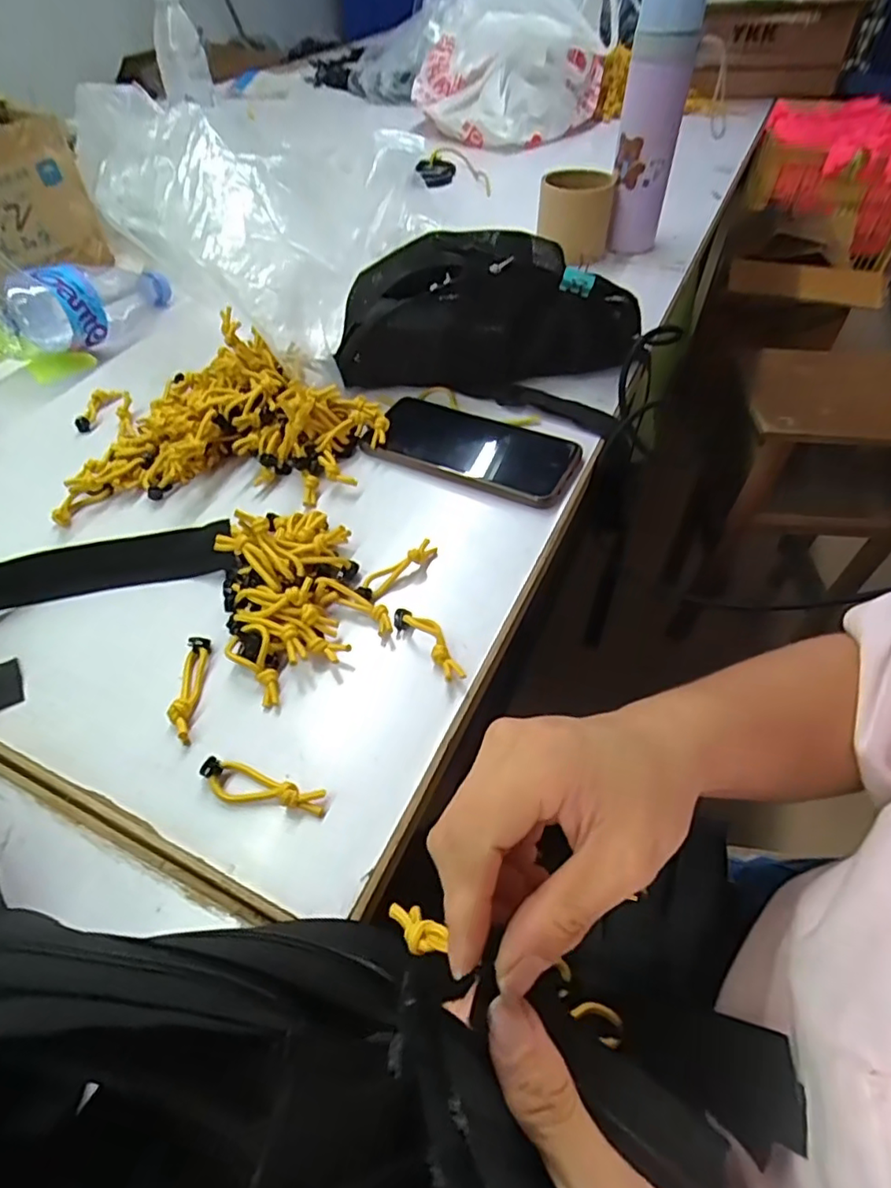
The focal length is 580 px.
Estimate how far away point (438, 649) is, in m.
0.329
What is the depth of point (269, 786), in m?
0.274
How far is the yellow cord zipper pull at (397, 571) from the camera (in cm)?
36.7
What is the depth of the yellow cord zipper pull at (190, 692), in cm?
31.7
